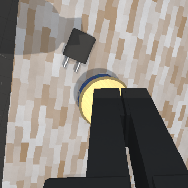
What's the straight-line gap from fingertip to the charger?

My estimate: 0.16 meters.

